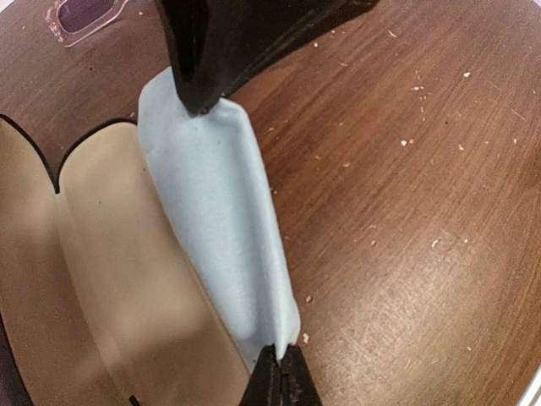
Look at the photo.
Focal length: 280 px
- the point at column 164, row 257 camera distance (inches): 5.3
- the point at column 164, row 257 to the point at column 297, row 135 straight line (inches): 3.8
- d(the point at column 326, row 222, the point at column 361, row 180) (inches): 1.2
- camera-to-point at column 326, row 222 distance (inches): 5.6
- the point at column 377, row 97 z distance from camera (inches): 6.4
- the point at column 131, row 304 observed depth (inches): 4.9
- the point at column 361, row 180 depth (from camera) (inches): 5.8
